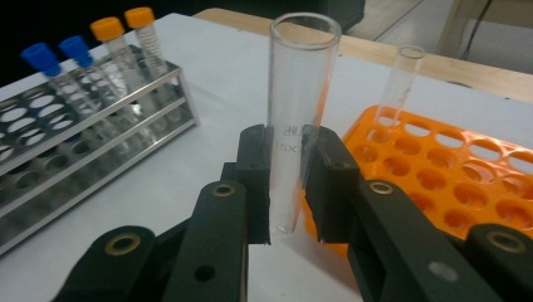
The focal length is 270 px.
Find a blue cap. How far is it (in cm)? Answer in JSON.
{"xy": [39, 55], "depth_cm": 19.0}
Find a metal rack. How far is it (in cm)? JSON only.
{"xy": [59, 161], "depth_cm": 23.3}
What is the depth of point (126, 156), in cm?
26.8
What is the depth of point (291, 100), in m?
0.07
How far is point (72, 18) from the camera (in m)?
0.74
